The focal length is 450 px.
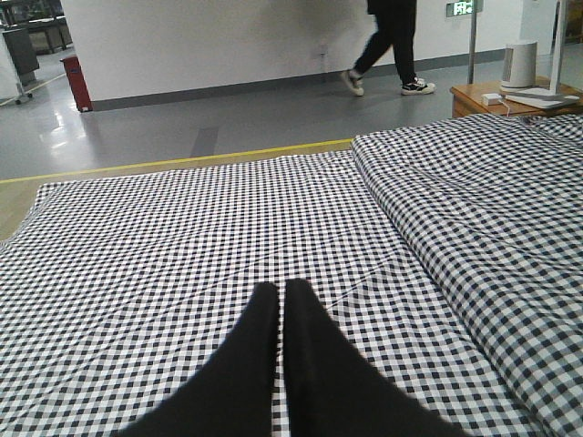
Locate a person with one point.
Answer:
(403, 41)

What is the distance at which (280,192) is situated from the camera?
1.257 metres

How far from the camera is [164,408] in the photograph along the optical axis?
2.54 inches

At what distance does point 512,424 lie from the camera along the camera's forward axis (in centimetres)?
56.1

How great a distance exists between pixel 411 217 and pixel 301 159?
0.584 meters

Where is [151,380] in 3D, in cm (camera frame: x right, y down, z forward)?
(-19.6, 27.5, 69.2)

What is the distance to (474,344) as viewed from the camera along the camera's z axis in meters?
0.677

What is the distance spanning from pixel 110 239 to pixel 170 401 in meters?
1.125

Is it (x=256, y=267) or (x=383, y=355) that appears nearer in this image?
(x=383, y=355)

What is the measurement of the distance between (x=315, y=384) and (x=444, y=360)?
66.7 centimetres

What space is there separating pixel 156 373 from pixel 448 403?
425 millimetres

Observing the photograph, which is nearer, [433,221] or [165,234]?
[433,221]

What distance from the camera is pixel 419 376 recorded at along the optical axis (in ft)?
2.105

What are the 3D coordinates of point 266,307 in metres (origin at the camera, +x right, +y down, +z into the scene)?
(-0.003, 0.024, 0.101)

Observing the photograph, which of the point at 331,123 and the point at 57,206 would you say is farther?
the point at 331,123

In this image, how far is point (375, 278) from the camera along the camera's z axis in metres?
0.852

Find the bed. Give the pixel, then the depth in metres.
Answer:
(183, 236), 1.092 metres

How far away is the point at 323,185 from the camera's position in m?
1.258

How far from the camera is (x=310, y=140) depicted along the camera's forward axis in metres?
3.181
